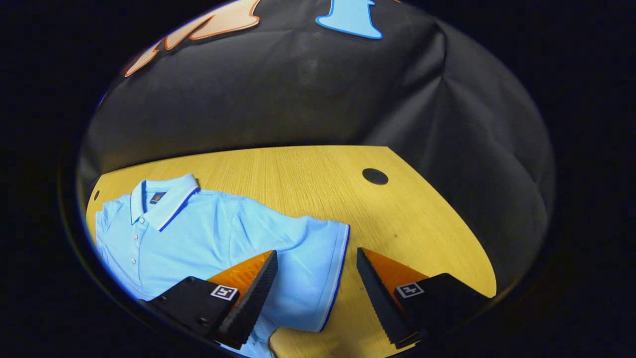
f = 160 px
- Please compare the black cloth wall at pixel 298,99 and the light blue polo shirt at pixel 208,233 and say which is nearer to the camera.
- The light blue polo shirt.
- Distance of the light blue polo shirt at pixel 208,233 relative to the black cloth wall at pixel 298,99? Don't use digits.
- Thirty-one centimetres.
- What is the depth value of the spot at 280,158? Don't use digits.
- Thirty-one centimetres.
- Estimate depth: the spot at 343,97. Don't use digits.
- Thirty-one centimetres.
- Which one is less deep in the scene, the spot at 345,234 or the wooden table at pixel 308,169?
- The spot at 345,234.
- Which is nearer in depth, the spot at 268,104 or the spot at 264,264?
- The spot at 264,264.
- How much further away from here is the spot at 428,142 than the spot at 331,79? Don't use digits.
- Twenty-seven centimetres.
